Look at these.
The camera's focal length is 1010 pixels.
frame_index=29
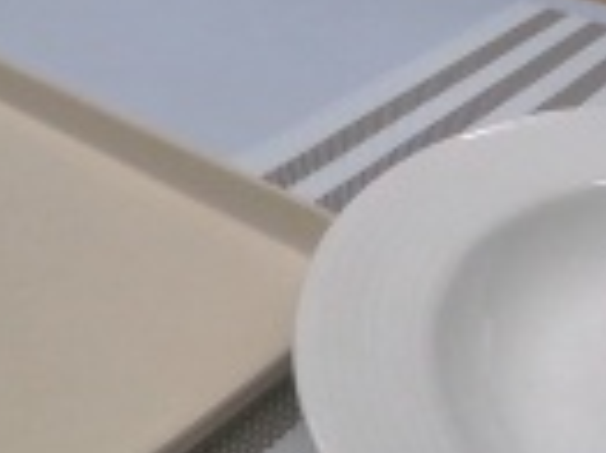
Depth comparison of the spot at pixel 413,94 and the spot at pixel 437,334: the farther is the spot at pixel 413,94.
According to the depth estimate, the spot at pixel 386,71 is 397 millimetres from the camera.
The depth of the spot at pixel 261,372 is 234 millimetres.
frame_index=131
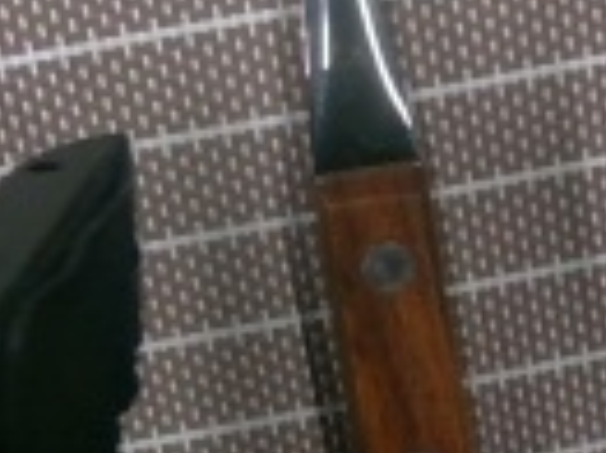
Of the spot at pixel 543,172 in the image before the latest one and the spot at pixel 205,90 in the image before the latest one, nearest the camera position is the spot at pixel 543,172 in the image before the latest one.
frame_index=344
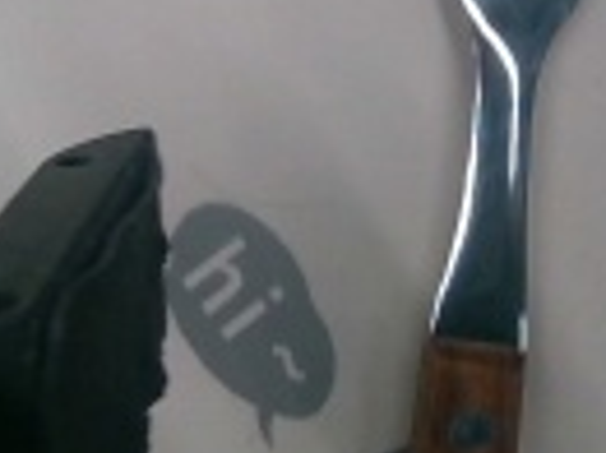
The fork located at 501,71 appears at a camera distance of 143 millimetres.
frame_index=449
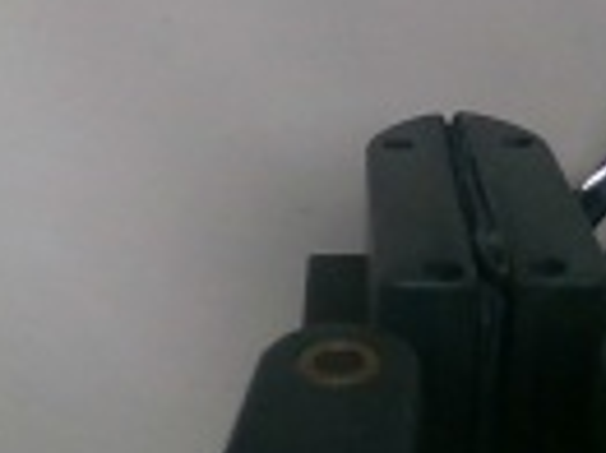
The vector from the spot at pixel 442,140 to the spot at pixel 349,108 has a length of 24 millimetres.
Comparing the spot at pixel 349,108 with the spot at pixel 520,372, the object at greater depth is the spot at pixel 349,108.
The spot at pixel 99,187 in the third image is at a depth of 89 millimetres.
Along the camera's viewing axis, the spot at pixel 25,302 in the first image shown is 271 millimetres out.
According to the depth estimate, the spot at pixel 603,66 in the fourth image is 117 millimetres from the camera.
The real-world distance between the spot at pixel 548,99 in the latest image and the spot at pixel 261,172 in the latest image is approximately 35 millimetres.
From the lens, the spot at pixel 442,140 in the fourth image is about 94 millimetres away.
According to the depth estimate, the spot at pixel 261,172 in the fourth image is 115 millimetres from the camera.
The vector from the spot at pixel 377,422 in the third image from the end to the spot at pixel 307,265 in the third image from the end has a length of 21 millimetres.
